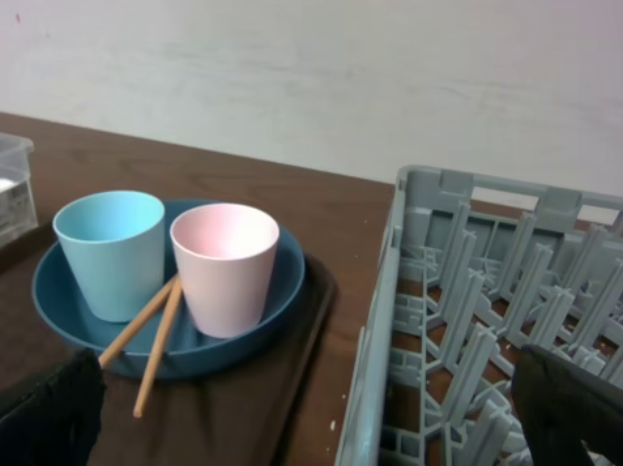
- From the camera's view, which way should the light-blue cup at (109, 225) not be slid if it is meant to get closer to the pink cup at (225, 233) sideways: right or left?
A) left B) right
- A)
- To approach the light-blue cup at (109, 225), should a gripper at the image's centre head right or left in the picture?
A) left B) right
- A)
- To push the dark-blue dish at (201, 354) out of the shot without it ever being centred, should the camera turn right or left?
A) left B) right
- B)
